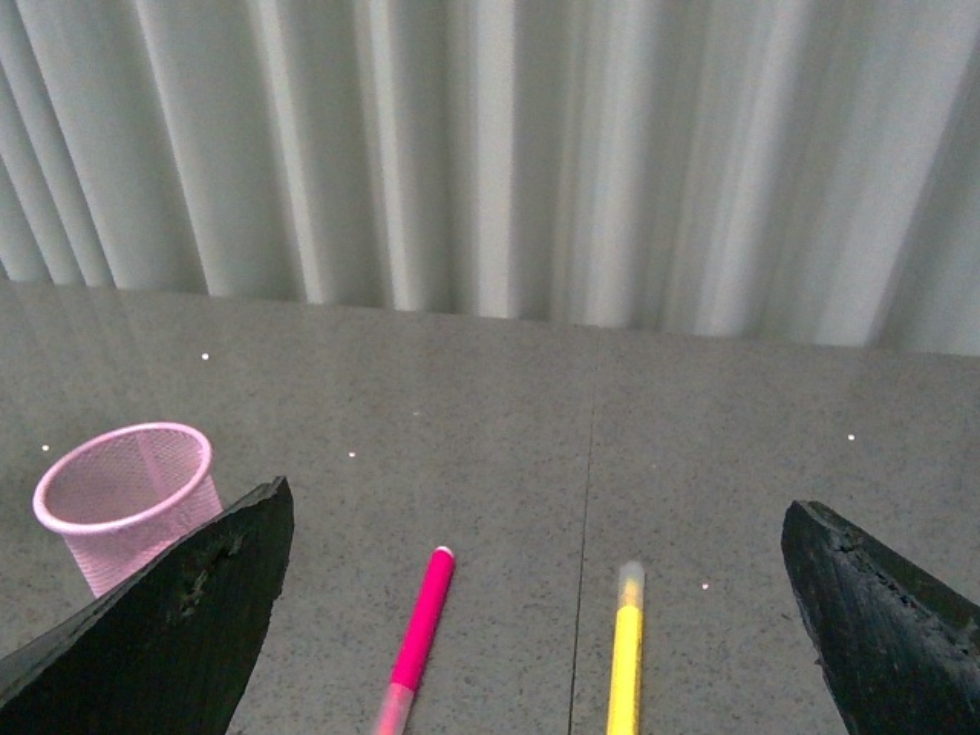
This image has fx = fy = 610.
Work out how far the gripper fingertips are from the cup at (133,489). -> About 36.6 cm from the cup at (133,489).
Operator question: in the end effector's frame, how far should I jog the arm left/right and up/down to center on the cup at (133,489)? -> To center the cup at (133,489) on the tool axis, the gripper moves 23.2 cm to the left and 18.2 cm down.
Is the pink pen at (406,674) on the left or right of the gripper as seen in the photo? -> It's left for the pink pen at (406,674).
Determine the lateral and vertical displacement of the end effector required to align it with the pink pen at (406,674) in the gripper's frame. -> You'd move 5.3 cm to the left and 23.2 cm down.
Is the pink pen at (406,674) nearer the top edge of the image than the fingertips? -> No.
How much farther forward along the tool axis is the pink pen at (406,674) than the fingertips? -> Around 12.5 cm to go.
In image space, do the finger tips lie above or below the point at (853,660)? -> The finger tips appear above the point at (853,660) in the picture.
